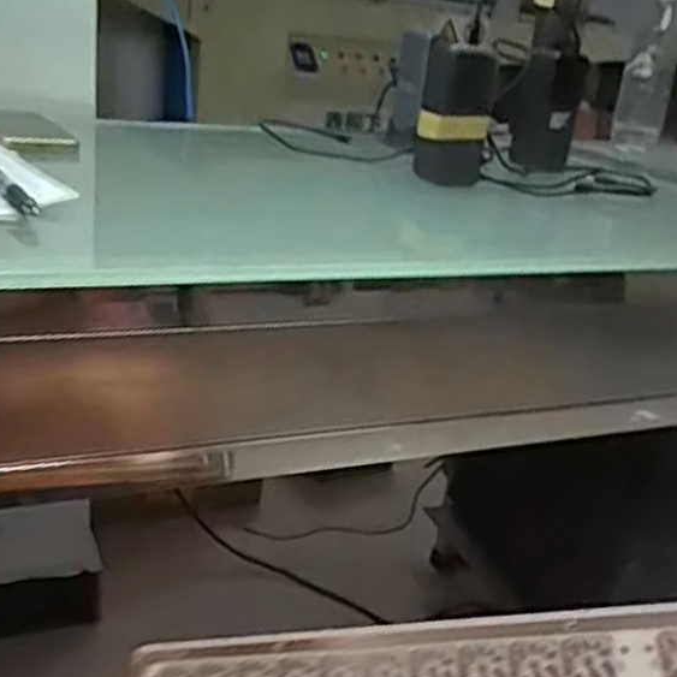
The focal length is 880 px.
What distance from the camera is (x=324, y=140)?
1138mm

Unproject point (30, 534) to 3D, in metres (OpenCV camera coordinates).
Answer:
(-0.399, 0.254, 1.118)

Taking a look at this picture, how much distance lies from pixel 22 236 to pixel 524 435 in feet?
1.366

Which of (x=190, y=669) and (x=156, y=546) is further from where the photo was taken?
(x=156, y=546)

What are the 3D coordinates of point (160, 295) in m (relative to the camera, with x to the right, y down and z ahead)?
(-0.109, -0.026, 0.535)

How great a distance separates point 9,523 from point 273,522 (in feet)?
1.944

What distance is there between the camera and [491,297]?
2.199ft

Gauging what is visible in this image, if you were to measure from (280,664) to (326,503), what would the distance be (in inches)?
51.37

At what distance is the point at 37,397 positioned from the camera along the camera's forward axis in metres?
0.563

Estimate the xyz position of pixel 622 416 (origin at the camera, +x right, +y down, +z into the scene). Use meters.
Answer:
(0.243, 0.067, 0.765)

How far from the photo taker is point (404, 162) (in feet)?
3.245

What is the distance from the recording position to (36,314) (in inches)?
19.96

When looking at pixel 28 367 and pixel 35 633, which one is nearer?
pixel 28 367

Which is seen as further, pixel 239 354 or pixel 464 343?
pixel 464 343

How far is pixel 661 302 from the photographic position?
74.0 cm

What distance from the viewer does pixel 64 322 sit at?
516 millimetres

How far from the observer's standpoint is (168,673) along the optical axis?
1.038 ft

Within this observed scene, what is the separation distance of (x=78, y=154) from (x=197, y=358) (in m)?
0.399

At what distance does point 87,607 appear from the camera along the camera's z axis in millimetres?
1317

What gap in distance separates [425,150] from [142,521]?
90.8 centimetres

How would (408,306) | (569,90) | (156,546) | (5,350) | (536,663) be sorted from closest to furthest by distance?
(536,663) → (5,350) → (408,306) → (569,90) → (156,546)

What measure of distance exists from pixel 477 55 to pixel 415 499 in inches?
35.90

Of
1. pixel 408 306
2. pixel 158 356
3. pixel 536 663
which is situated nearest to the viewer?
pixel 536 663
